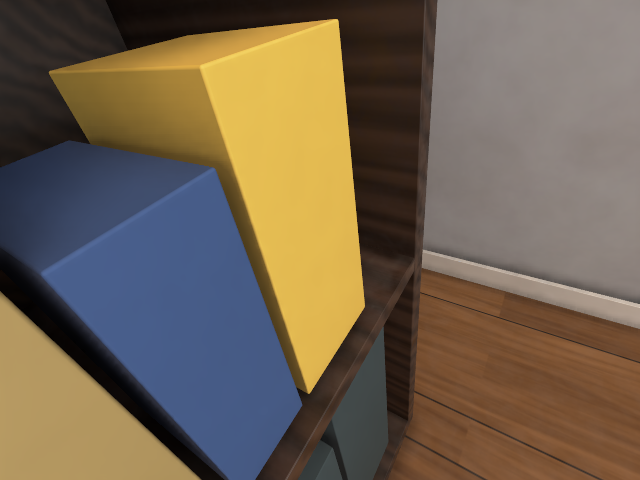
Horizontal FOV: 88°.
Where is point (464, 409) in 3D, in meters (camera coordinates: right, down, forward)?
(0.414, 0.486, 0.950)

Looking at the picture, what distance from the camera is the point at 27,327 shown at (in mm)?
130

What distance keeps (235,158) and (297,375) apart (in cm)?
24.7

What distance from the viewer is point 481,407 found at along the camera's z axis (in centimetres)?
94.8

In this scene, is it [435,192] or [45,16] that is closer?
[45,16]

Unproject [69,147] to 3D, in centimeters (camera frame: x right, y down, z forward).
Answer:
(-19.5, -7.2, 25.8)

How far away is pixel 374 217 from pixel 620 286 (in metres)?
1.03

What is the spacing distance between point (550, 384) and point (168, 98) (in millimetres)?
1199

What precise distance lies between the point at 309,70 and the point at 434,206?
1110 mm

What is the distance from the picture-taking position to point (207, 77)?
170 millimetres

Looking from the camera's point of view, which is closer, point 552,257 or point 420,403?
point 420,403

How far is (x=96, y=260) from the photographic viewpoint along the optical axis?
145mm

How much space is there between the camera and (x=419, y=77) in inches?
14.74

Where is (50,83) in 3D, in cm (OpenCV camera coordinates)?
(-43.7, -25.4, 53.8)

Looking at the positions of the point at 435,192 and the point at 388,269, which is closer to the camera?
the point at 388,269

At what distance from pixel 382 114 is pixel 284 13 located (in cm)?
17.5

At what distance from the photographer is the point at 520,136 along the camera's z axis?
0.96 metres

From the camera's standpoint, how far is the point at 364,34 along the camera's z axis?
1.244ft

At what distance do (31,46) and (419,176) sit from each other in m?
0.62

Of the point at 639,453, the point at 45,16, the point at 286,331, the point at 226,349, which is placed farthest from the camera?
the point at 639,453

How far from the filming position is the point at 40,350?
13.5cm

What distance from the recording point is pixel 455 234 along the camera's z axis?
127.7cm

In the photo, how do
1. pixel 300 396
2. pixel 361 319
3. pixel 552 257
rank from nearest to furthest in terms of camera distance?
pixel 300 396, pixel 361 319, pixel 552 257
